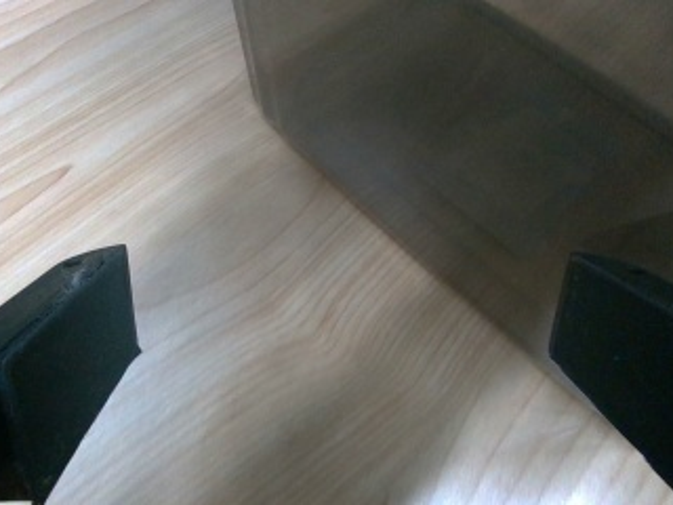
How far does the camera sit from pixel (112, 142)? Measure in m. 0.168 meters
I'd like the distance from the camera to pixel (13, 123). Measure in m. 0.166 meters
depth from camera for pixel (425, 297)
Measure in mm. 155 millimeters
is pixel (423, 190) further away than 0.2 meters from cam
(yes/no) No
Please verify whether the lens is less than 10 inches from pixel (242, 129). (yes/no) Yes
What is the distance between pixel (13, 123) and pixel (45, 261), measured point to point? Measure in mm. 63 millimeters
